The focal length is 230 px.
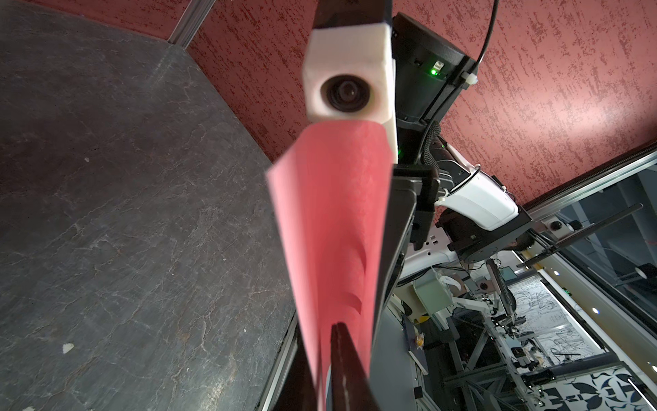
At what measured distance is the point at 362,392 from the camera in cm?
6.1

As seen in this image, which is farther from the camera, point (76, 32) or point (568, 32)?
point (568, 32)

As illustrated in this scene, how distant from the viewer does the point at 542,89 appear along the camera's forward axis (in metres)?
0.582

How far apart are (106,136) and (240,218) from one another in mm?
262

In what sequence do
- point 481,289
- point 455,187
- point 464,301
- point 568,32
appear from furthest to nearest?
1. point 464,301
2. point 481,289
3. point 568,32
4. point 455,187

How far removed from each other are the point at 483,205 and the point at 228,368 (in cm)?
43.0

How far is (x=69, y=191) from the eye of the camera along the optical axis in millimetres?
306

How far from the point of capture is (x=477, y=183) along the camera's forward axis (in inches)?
10.95

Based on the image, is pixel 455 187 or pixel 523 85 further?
pixel 523 85

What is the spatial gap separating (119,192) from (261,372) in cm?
35.0

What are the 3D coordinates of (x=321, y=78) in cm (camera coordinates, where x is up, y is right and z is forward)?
(4.2, -0.2, 8.4)

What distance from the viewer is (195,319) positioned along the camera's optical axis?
0.347 m

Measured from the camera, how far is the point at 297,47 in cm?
65.8

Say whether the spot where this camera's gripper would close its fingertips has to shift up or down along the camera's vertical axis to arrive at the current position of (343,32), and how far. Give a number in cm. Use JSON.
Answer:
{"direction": "up", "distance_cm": 10.6}

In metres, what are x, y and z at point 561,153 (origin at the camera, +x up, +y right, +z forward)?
(0.126, 0.639, 0.623)

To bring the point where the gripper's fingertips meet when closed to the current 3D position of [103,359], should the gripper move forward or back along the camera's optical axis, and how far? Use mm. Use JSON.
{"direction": "forward", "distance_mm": 158}

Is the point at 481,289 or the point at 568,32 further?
the point at 481,289

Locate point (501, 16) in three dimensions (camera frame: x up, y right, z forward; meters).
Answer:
(0.417, 0.417, 0.547)

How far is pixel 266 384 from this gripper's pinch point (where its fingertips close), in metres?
0.379

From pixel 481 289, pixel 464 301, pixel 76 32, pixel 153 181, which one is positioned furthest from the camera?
pixel 464 301

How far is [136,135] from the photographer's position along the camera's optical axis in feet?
1.400

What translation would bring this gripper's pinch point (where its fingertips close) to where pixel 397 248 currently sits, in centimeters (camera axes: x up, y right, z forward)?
(2.9, 3.6, 2.0)

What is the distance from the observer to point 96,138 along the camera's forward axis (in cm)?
36.7

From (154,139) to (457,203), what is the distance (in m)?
0.543

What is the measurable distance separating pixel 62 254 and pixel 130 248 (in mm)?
67

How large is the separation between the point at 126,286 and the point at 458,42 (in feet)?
2.678

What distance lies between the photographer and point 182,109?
0.560 metres
